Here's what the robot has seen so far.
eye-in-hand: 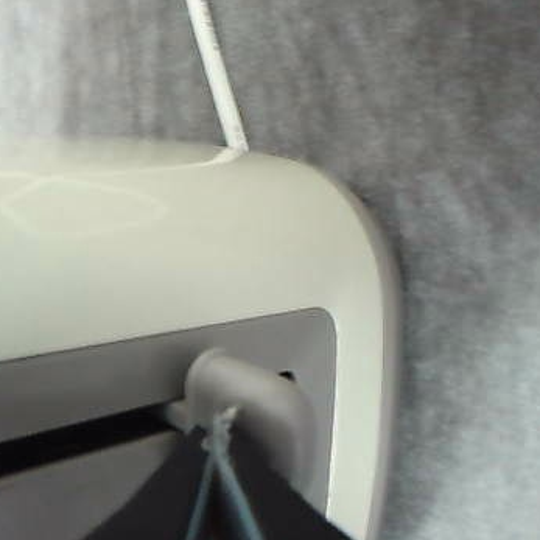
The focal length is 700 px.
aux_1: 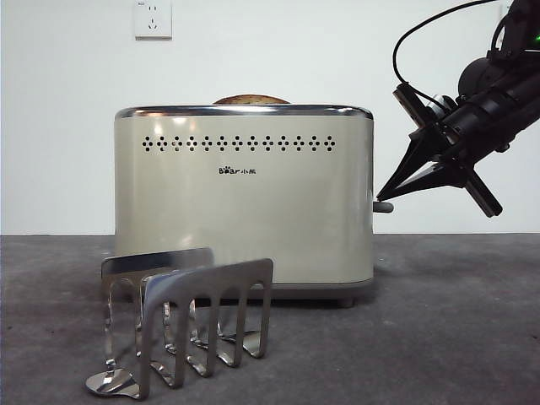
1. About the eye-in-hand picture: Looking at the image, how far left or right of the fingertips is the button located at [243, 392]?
0.1 inches to the right.
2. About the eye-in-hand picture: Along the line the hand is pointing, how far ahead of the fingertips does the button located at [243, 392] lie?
Approximately 0.6 inches.
